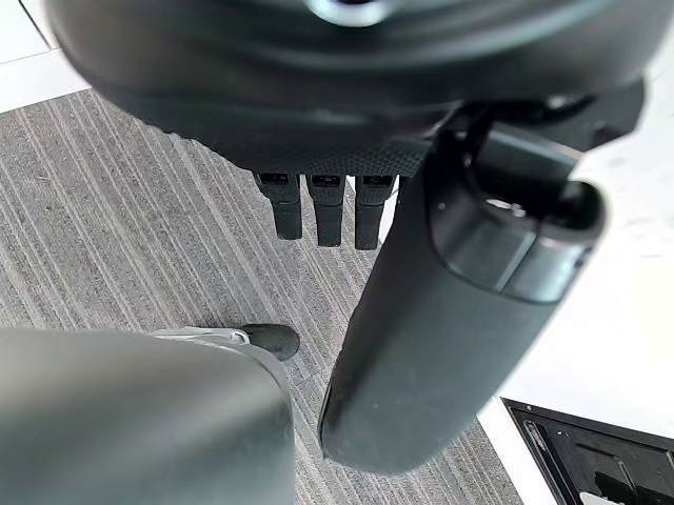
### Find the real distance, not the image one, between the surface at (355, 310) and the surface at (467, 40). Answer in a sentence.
As the crow flies, the surface at (355, 310) to the surface at (467, 40) is 4.5 cm.

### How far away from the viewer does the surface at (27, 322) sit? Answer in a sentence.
The depth of the surface at (27, 322) is 47.6 cm.

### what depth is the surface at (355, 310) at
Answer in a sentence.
The camera is separated from the surface at (355, 310) by 6.1 cm.

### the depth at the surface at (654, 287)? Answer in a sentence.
In camera coordinates, the surface at (654, 287) has a depth of 29.4 cm.

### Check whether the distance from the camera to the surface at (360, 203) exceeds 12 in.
no

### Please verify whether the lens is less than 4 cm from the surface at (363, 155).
no

